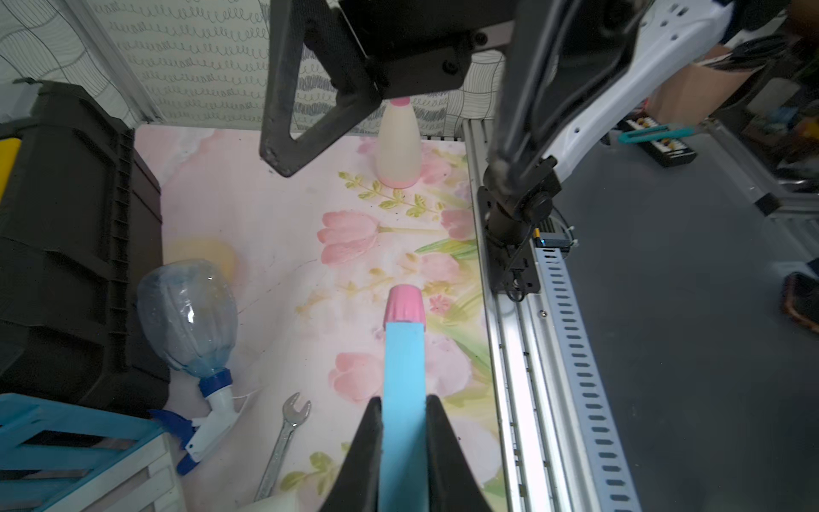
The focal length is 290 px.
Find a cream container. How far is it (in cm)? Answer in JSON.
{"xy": [397, 146], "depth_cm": 47.7}
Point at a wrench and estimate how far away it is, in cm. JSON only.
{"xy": [284, 438], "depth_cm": 31.2}
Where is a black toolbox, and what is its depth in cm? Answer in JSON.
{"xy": [75, 248], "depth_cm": 26.5}
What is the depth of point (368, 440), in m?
0.070
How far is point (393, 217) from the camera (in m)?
0.494
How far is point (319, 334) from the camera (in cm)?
38.0
